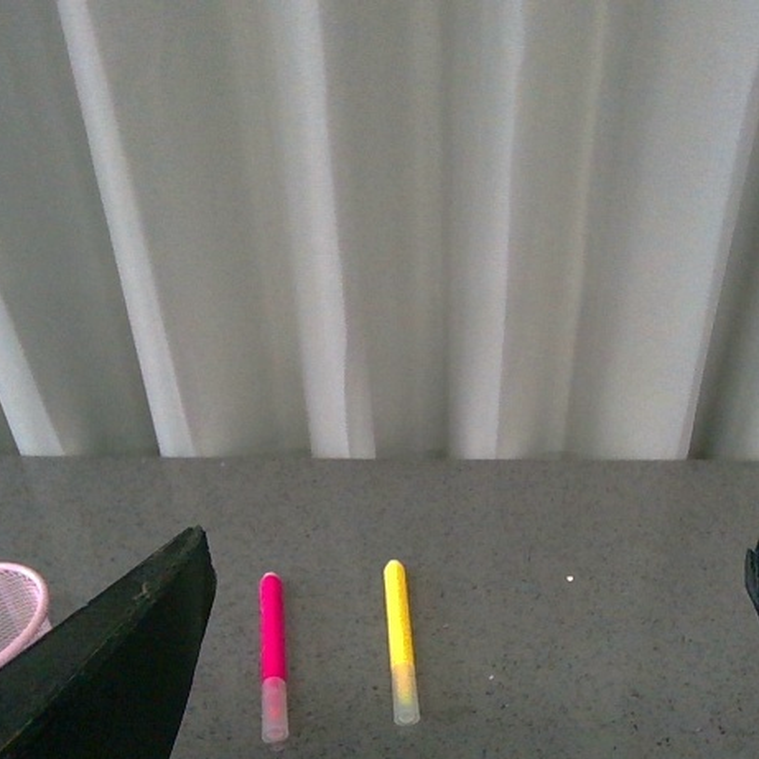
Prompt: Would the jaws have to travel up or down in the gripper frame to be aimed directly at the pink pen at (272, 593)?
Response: down

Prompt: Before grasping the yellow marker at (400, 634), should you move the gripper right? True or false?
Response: false

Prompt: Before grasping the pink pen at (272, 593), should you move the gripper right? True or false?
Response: false

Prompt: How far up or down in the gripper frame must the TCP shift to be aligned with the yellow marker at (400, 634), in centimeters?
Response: 29.0 centimeters down

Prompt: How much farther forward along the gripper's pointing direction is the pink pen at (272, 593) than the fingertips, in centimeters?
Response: 26.9 centimeters

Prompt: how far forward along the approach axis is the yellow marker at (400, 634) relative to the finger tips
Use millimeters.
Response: 231 millimeters

